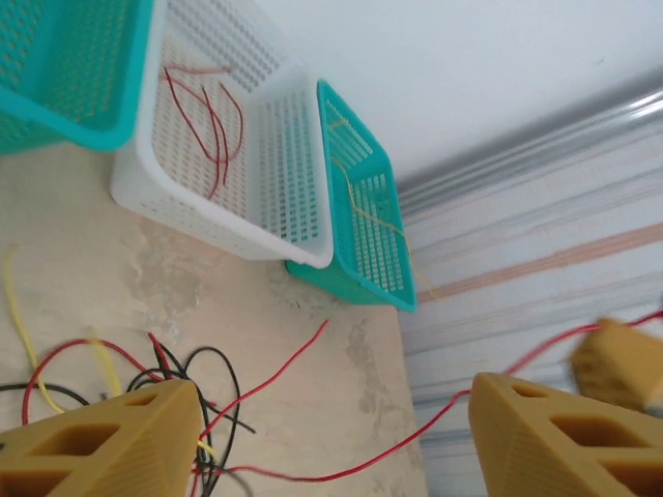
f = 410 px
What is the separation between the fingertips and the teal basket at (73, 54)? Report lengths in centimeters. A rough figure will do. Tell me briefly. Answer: I estimate 39 cm.
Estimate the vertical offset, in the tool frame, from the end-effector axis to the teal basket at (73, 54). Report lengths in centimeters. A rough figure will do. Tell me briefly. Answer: Move 7 cm up.
